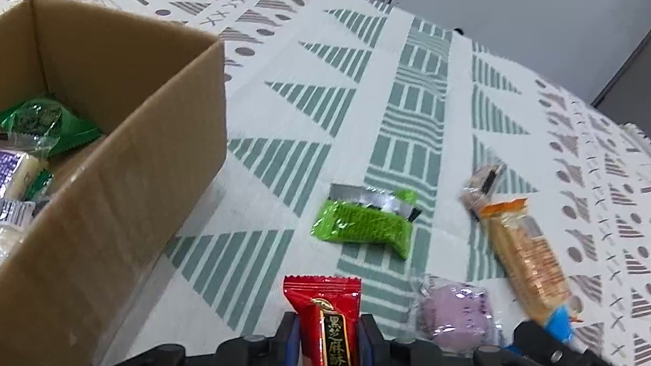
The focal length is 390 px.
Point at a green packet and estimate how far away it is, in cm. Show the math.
Location: (341, 220)
Endpoints: (323, 205), (412, 225)
Size in pixels = √((412 − 323)² + (225 − 205)²) = 91 px
Physical size ≈ 5.5 cm
Depth = focal length × physical size ÷ size in pixels = 390 × 5.5 ÷ 91 = 23.6 cm
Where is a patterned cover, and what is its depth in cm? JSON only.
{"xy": [347, 89], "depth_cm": 31.7}
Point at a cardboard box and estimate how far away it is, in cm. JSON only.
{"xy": [148, 79], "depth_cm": 17.4}
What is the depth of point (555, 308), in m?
0.218
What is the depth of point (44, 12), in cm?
15.4
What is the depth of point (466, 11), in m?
1.201
